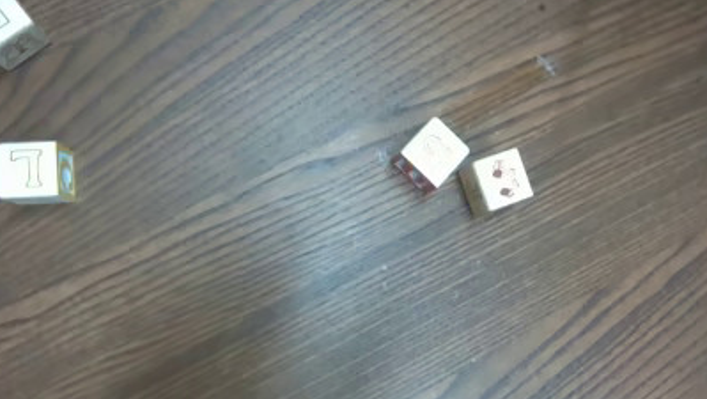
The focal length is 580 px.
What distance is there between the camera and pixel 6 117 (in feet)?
1.103

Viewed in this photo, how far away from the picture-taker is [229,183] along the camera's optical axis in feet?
1.139

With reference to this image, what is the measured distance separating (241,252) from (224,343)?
0.054 meters

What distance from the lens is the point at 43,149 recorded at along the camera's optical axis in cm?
30.6

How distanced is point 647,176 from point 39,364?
395 millimetres

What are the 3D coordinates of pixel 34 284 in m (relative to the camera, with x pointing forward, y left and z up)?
(0.326, 0.182, -0.049)

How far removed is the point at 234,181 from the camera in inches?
13.69

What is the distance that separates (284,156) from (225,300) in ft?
0.305

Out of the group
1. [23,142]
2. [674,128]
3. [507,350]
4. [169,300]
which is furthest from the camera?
[674,128]

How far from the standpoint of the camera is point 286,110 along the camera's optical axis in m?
0.357

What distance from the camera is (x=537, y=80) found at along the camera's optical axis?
14.99 inches

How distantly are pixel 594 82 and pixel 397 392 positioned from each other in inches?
9.45

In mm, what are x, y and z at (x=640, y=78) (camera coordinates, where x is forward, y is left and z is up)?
(391, -193, 81)

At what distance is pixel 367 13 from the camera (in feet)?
1.219

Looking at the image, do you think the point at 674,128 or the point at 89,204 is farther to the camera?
the point at 674,128

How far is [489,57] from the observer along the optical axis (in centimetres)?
37.8

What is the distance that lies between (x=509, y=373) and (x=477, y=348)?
26mm

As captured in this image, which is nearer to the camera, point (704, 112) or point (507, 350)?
point (507, 350)

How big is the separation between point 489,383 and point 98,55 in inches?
12.19

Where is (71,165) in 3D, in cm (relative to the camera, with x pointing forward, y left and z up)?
(33.0, 16.1, 1.9)

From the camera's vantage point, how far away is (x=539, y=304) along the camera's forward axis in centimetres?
36.2

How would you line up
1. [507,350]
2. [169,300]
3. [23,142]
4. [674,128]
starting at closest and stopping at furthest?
[23,142]
[169,300]
[507,350]
[674,128]

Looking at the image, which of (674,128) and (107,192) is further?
(674,128)
